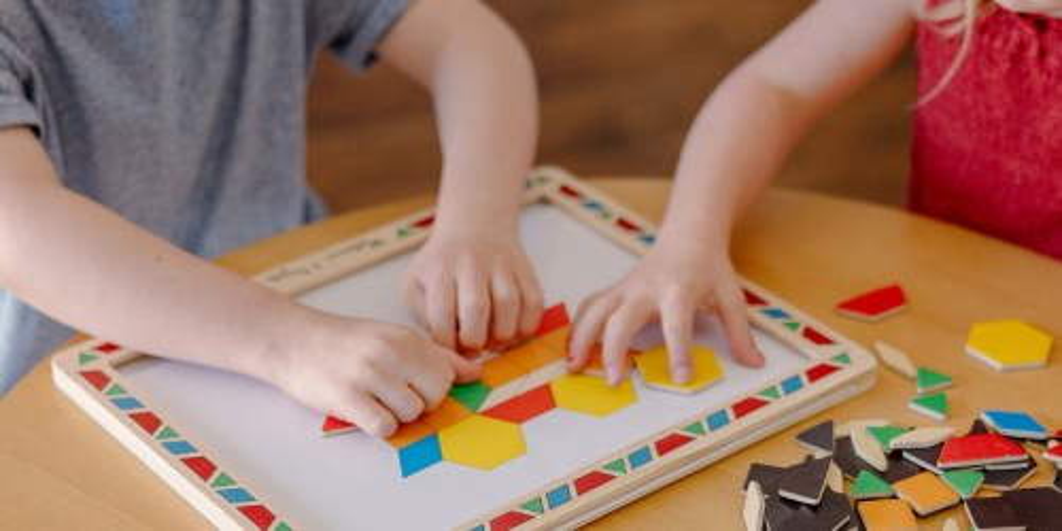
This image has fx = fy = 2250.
Prompt: Estimate the physical length of the scattered wooden shapes @ x=1009, y=345 from the picture. No need to be exact. Say it as you would aloud.
Response: five centimetres

Prompt: wondering how long the magnetic shape piece @ x=663, y=370 is
No need to be exact. Say it as you would aloud.
Response: five centimetres

Prompt: what is distance of the magnetic shape piece @ x=663, y=370 to the camera
No need to be exact. Say it as you would aloud.
Response: one hundred twenty-four centimetres

